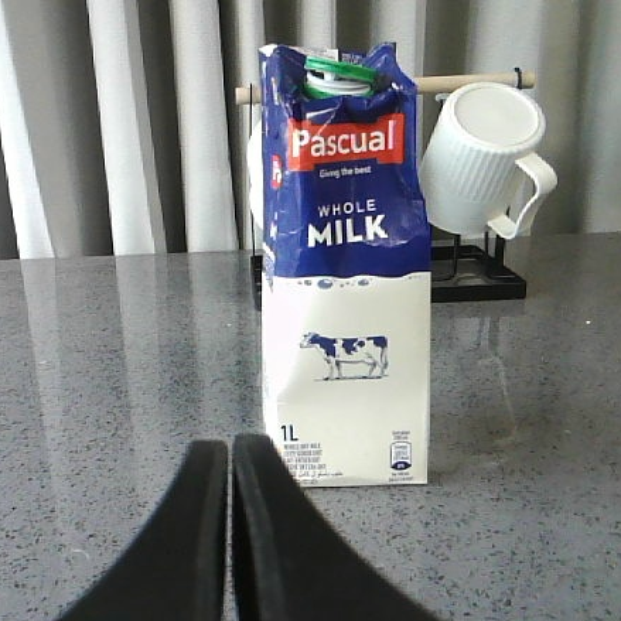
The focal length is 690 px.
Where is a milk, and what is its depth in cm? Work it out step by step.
Location: (345, 270)
Endpoints: (336, 58), (352, 485)
Apparent span = sqrt((352 - 336)^2 + (485 - 58)^2) = 427 px
Real span: about 19.1 cm
Distance from the camera = focal length * real span / apparent span = 690 * 19.1 / 427 = 30.9 cm
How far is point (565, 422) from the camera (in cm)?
38.5
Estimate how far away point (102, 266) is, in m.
0.736
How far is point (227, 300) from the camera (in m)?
0.609
